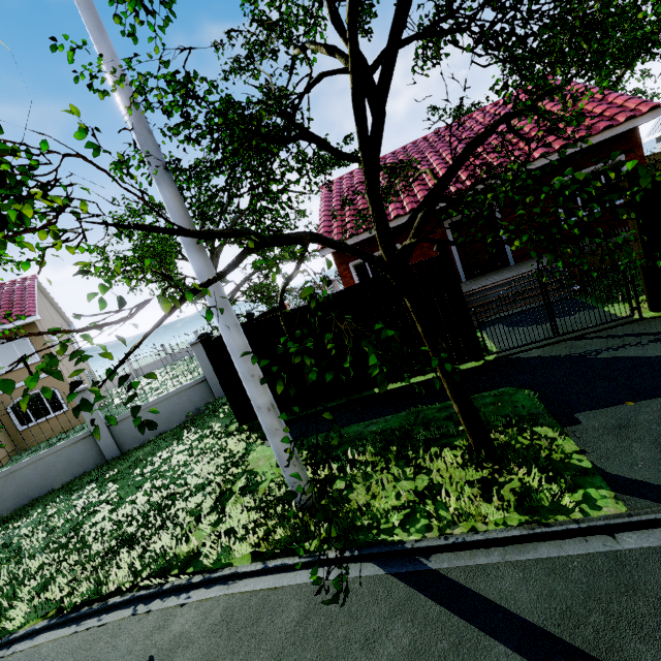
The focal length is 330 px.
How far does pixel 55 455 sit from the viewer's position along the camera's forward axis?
991 centimetres

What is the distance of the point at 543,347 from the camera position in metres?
6.59

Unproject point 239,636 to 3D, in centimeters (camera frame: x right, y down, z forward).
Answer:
(-92, 310, 334)

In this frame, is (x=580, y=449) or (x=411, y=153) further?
(x=411, y=153)

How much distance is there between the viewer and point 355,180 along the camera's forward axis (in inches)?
590

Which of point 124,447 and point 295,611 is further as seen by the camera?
point 124,447

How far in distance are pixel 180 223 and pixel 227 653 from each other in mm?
4552

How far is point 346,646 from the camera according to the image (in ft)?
9.46

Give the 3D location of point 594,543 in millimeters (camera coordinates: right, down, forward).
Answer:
(2345, 1896, 2938)

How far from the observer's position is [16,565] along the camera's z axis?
6348 mm

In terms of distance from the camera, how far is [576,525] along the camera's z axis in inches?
122

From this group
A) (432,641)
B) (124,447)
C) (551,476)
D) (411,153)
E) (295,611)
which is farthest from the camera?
(411,153)

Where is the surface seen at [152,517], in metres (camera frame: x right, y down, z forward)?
(-3.12, 3.28, 5.79)

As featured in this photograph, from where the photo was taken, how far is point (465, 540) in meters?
3.37

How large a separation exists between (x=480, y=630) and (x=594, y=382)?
392 centimetres

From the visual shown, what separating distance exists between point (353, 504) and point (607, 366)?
14.6 ft

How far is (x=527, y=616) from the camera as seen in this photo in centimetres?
260

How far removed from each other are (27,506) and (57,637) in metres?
6.84

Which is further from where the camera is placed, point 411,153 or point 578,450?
point 411,153

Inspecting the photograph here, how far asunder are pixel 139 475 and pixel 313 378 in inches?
349

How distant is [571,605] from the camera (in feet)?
8.40

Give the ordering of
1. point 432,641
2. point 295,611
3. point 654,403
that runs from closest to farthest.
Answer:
point 432,641, point 295,611, point 654,403

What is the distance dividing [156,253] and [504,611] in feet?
77.0
